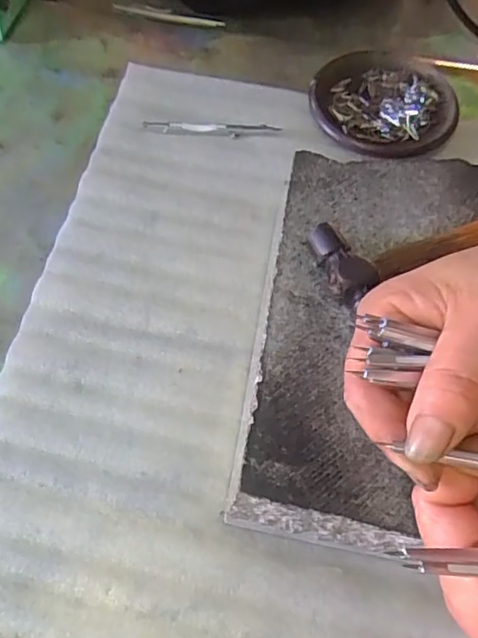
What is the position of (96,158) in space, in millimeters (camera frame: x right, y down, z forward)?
(-113, -124, 415)

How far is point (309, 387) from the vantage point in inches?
10.90

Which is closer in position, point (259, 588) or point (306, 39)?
point (259, 588)

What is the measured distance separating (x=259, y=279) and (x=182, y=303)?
58 millimetres

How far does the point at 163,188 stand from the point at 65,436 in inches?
8.06

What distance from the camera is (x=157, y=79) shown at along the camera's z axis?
46.8cm

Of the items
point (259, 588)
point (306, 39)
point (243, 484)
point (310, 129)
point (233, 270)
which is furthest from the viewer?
point (306, 39)

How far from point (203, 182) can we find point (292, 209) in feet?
0.358

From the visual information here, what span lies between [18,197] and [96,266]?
0.093 metres

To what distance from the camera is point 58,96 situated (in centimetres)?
45.7

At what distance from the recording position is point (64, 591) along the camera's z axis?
26.3 centimetres

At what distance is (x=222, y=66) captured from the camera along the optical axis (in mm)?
485

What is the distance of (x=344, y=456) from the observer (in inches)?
10.24

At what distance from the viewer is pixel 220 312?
35.9 cm

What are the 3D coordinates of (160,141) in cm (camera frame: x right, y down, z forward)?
(-6.6, -14.0, 43.4)

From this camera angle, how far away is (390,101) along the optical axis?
462mm

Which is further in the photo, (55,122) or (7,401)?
(55,122)

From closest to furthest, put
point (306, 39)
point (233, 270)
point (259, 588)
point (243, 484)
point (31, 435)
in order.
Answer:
point (243, 484)
point (259, 588)
point (31, 435)
point (233, 270)
point (306, 39)

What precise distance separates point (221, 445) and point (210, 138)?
0.254 metres

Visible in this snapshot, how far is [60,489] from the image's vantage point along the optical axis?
0.288m

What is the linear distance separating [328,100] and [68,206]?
22.8 centimetres

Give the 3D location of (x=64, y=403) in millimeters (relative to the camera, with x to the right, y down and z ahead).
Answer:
(-110, 54, 313)

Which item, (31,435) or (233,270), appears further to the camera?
(233,270)
